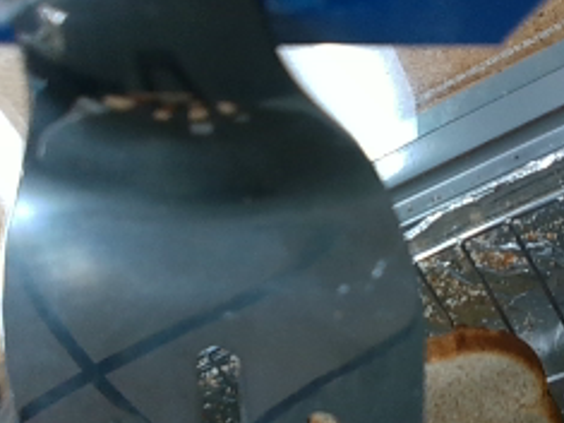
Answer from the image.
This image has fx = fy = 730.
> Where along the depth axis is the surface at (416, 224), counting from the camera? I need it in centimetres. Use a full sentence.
The camera sees the surface at (416, 224) at a depth of 29.9 centimetres.
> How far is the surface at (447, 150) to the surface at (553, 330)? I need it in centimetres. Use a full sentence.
The surface at (447, 150) and the surface at (553, 330) sit about 10.4 centimetres from each other.
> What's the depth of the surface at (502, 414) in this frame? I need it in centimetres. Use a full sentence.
The distance between the lens and the surface at (502, 414) is 26.2 centimetres.
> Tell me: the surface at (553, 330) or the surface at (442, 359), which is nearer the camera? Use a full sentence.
In the comparison between the surface at (553, 330) and the surface at (442, 359), the closer to the camera is the surface at (442, 359).
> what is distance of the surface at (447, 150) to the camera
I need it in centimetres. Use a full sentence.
The range from the camera to the surface at (447, 150) is 29.8 centimetres.
